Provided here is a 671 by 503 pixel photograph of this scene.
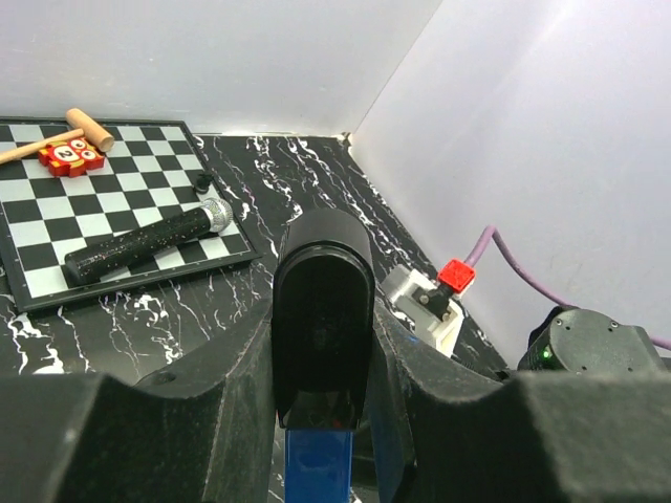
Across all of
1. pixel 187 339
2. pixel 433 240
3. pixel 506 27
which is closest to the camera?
pixel 187 339

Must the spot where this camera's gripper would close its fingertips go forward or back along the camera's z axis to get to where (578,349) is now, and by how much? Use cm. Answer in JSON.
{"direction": "forward", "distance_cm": 8.9}

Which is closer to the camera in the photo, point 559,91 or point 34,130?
point 34,130

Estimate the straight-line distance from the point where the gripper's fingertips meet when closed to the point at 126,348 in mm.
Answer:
420

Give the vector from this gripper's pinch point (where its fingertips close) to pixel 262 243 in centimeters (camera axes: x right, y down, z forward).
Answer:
(-10.7, -3.7, 53.9)

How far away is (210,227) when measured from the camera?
0.59m

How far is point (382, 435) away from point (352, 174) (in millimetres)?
883

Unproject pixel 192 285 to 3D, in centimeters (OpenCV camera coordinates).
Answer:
(-19.0, 4.3, 57.7)

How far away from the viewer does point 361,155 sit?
1046 mm

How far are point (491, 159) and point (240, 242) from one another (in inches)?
19.83

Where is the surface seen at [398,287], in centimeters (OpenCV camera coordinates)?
(4.9, 2.2, 28.1)

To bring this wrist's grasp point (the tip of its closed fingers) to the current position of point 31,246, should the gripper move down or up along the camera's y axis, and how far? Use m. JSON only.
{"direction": "up", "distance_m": 0.028}

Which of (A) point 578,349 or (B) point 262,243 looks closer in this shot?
(A) point 578,349

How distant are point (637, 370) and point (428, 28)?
2.736ft

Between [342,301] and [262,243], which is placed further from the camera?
[262,243]

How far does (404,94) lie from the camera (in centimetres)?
92.6

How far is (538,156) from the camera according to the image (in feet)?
2.38

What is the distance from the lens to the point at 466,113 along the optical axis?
820mm

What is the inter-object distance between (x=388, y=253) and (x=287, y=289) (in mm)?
735

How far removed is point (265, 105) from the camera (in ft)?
2.73

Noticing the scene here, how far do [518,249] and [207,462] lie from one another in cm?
80.5

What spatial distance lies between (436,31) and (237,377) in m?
0.94

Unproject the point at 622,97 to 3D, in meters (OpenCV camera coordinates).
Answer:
(0.455, -0.242, 0.626)

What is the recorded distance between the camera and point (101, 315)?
49.2cm

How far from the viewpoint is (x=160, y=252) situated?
55.4 cm

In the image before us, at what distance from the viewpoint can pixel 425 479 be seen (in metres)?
0.06

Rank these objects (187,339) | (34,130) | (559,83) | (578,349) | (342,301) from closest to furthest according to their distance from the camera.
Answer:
(342,301), (578,349), (187,339), (34,130), (559,83)
